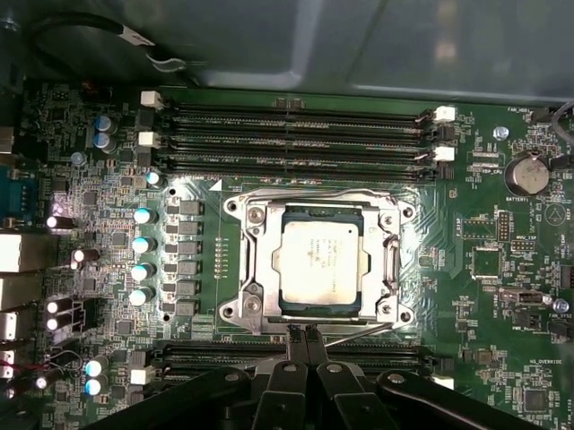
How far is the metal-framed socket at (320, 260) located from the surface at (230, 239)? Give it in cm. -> I'd say 4.9cm.
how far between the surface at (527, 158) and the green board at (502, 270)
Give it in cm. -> Looks like 6.3cm.
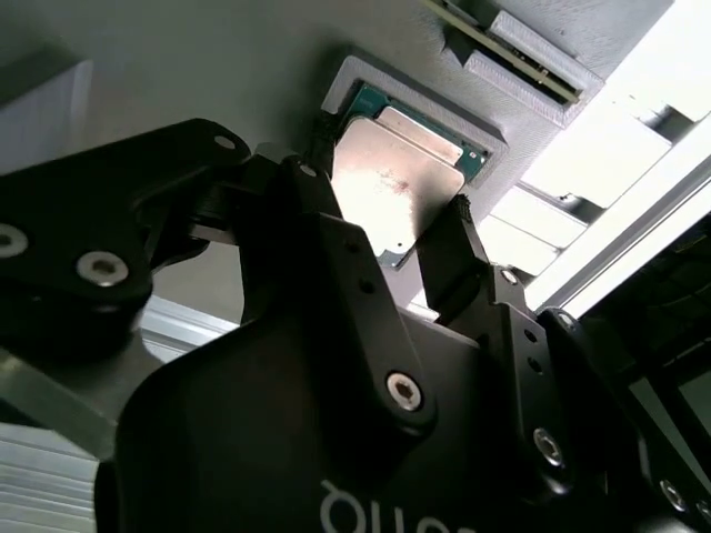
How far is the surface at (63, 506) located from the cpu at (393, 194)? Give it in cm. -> I'd say 41.1cm.
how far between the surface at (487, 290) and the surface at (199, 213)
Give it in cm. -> Looks like 7.8cm.
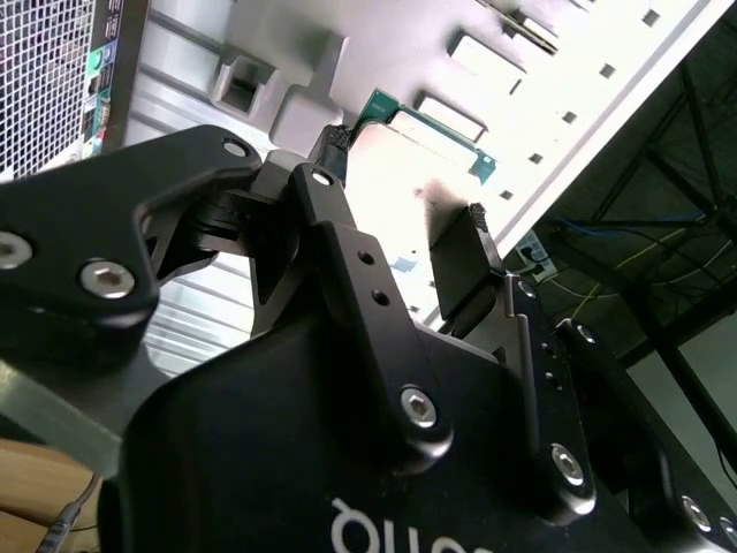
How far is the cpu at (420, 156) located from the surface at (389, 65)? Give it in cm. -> I'd say 21.8cm.
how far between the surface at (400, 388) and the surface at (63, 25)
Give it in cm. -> Looks like 27.9cm.
